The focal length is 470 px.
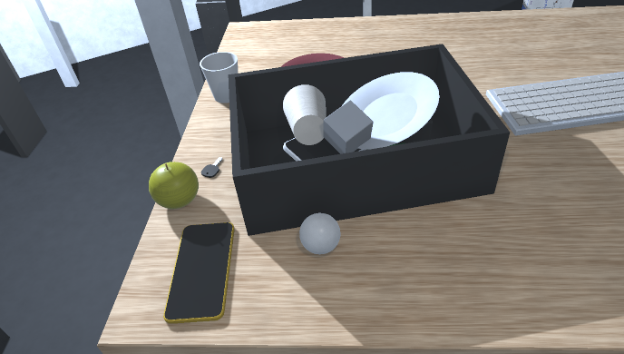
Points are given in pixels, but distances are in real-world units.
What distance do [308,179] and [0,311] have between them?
165.7 centimetres

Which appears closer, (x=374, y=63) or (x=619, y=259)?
(x=619, y=259)

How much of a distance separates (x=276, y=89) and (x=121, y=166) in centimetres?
170.2

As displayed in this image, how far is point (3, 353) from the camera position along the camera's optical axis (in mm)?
1634

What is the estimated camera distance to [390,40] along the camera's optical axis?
43.24 inches

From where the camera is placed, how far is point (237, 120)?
71.1 centimetres

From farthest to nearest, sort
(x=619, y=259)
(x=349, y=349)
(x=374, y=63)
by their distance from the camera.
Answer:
(x=374, y=63) > (x=619, y=259) > (x=349, y=349)

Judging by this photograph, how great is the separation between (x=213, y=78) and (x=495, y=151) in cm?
53.5

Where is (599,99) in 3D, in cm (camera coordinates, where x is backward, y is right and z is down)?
(-84.7, 52.1, -14.1)

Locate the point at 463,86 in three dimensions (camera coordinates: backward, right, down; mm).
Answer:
(-746, 240, -144)

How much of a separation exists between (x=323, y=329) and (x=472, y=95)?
0.409 m

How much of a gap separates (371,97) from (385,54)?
10.2 centimetres

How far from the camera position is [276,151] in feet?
2.736

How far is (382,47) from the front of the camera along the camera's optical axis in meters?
1.076

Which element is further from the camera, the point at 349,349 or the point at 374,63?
the point at 374,63

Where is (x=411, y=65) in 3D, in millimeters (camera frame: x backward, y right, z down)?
(-838, 177, -198)

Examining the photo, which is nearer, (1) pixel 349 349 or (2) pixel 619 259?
(1) pixel 349 349

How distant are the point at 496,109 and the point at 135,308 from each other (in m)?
0.691

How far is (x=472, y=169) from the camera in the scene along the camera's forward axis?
68.0 centimetres

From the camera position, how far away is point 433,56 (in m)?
0.832

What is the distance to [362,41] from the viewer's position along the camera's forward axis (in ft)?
3.626

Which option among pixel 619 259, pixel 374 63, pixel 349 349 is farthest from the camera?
pixel 374 63

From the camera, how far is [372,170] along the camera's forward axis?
650 millimetres
